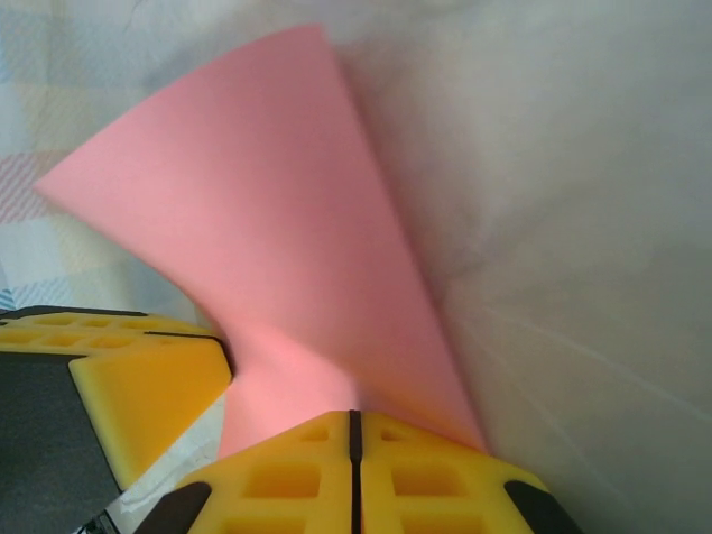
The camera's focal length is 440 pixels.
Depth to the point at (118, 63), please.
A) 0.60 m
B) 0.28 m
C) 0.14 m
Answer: C
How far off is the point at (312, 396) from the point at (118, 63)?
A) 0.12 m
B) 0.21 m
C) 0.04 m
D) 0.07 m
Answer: A
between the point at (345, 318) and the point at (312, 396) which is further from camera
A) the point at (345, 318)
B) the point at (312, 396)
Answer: B
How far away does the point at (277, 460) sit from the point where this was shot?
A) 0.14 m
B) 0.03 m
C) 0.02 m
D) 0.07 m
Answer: D
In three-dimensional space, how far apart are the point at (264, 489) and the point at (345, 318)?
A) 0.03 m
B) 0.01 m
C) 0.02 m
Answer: A
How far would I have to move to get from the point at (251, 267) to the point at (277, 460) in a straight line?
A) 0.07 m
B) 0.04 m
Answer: B
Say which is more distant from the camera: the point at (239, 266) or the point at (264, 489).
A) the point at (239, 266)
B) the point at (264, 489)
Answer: A
